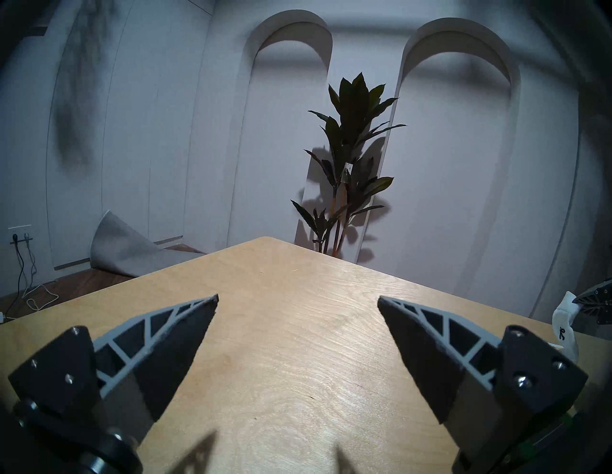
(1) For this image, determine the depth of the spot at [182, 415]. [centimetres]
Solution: 15 cm
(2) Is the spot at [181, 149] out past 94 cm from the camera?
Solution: yes
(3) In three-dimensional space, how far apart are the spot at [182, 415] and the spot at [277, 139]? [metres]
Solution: 2.04 m
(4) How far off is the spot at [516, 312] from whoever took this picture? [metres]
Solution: 1.32 m
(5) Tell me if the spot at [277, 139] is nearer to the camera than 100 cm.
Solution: no
